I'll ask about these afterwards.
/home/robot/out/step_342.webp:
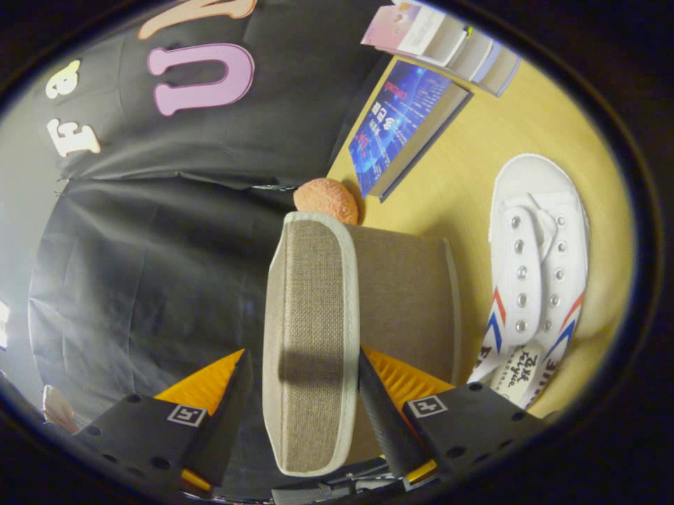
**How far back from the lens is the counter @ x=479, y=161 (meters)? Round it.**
Roughly 0.17 m.

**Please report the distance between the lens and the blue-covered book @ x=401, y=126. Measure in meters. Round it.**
Roughly 0.24 m.

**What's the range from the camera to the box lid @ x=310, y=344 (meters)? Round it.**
Roughly 0.12 m.

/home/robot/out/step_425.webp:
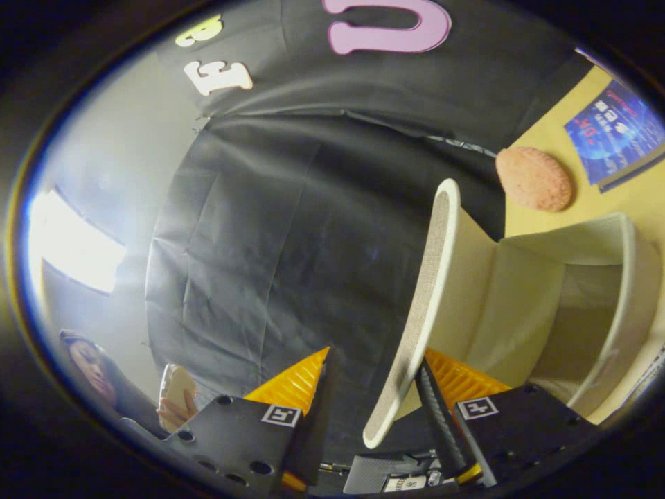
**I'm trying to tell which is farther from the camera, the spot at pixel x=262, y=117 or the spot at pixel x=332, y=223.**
The spot at pixel x=262, y=117.

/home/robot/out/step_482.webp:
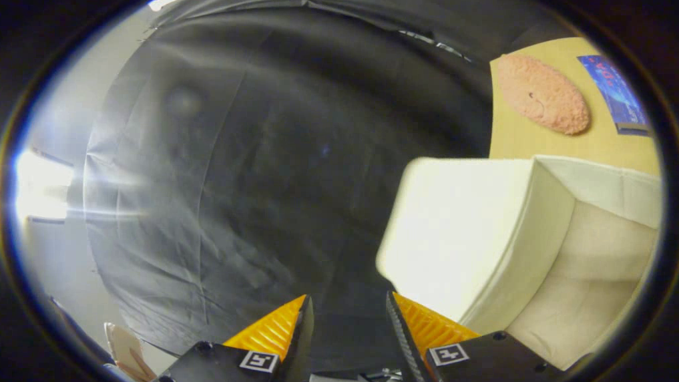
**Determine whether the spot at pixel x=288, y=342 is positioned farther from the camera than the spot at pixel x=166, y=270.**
No.

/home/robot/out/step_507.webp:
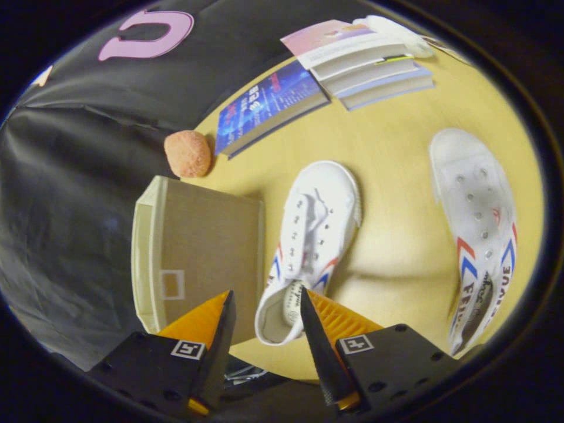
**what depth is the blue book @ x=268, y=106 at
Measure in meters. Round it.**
Roughly 0.27 m.

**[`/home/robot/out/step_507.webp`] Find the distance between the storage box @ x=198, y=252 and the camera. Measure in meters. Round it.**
Roughly 0.18 m.

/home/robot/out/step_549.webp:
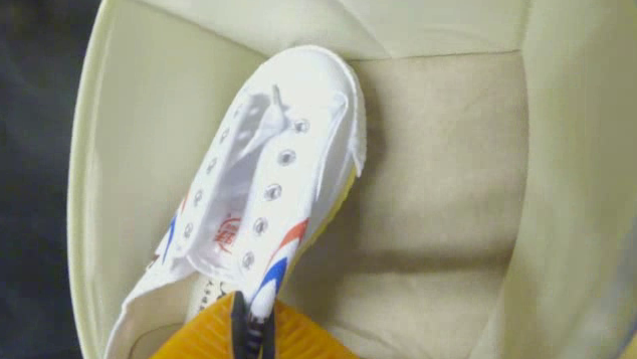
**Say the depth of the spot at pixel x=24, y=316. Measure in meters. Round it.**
Roughly 0.37 m.

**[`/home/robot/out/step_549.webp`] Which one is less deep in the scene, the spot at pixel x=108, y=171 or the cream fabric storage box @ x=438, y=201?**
The spot at pixel x=108, y=171.

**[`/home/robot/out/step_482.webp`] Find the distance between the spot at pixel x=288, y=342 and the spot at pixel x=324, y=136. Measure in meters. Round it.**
Roughly 0.49 m.

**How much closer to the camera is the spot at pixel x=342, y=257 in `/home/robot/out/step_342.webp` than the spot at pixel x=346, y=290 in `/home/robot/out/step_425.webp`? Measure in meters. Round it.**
0.52 m.

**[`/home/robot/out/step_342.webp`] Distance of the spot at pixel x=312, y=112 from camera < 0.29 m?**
No.

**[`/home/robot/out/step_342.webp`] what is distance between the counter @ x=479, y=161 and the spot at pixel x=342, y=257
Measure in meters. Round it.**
Roughly 0.17 m.

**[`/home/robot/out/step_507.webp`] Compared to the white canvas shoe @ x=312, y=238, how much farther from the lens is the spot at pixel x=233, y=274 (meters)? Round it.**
Roughly 0.03 m.

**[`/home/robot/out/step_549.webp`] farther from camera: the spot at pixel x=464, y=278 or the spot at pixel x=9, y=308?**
The spot at pixel x=9, y=308.

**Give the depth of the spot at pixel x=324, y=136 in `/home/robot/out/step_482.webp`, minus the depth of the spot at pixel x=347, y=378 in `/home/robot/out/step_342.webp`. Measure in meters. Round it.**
0.39 m.

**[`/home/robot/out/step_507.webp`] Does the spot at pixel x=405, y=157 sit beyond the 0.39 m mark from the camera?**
No.

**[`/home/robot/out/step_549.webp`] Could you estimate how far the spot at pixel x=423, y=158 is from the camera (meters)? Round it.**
Roughly 0.22 m.

